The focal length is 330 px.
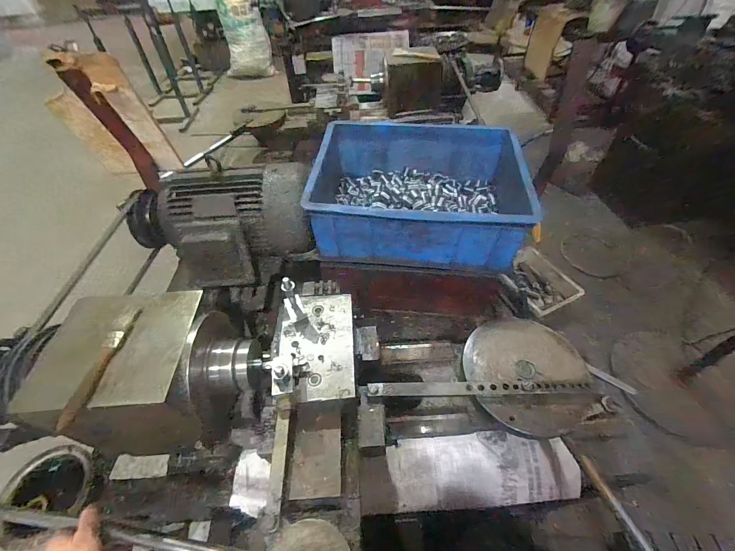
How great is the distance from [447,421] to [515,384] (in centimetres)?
11.9

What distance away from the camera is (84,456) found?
0.567m

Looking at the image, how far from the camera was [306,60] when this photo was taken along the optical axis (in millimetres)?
2364

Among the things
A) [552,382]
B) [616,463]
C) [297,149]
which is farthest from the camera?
[297,149]

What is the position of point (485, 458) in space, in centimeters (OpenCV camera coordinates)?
(19.6, 30.3, 54.7)

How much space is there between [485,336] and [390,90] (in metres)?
1.019

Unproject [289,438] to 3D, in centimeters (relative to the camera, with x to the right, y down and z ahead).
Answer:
(-10.6, 22.2, 44.9)

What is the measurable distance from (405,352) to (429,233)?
0.220 meters

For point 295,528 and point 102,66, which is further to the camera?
point 102,66

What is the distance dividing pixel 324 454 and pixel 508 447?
319 mm

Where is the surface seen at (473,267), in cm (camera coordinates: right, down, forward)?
(20.8, -1.6, 64.9)

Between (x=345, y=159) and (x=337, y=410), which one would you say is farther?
(x=345, y=159)

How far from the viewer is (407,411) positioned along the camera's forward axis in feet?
1.735

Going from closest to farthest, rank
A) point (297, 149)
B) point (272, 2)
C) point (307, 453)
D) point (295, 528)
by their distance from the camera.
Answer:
1. point (295, 528)
2. point (307, 453)
3. point (297, 149)
4. point (272, 2)

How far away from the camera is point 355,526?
40.6 cm

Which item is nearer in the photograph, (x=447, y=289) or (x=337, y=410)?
(x=337, y=410)

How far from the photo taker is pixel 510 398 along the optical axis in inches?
19.63

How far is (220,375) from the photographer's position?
16.88 inches

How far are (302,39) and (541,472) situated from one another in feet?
9.003

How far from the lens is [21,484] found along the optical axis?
53.6 centimetres

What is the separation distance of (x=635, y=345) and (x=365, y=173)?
5.372ft

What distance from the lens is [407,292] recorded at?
2.354 ft

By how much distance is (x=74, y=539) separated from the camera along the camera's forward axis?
0.384 m
